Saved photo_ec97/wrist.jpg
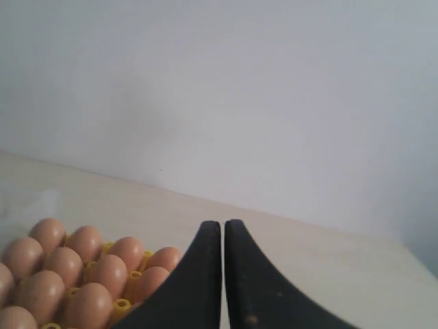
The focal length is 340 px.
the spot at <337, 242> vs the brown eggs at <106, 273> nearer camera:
the brown eggs at <106, 273>
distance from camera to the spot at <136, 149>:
70.3 cm
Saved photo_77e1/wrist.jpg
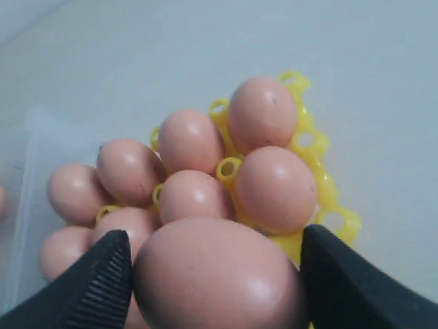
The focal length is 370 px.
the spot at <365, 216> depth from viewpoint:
22.9 cm
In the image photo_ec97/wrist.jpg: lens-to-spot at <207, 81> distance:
64.7 cm
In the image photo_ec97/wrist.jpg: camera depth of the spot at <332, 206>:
71.0 cm
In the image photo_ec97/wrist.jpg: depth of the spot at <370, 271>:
60.2 cm
